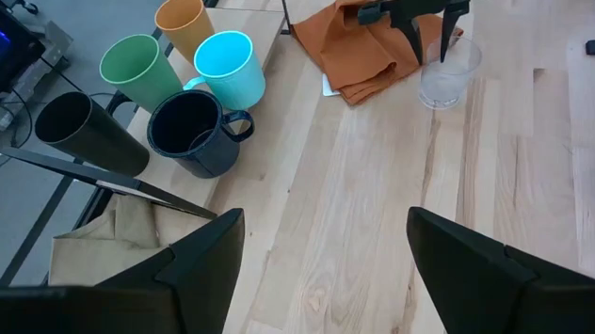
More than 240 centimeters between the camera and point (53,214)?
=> No.
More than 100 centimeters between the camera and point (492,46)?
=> No.
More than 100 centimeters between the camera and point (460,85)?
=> No.
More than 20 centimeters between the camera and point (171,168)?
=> Yes.
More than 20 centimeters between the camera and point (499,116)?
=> Yes.
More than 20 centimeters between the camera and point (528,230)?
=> Yes.
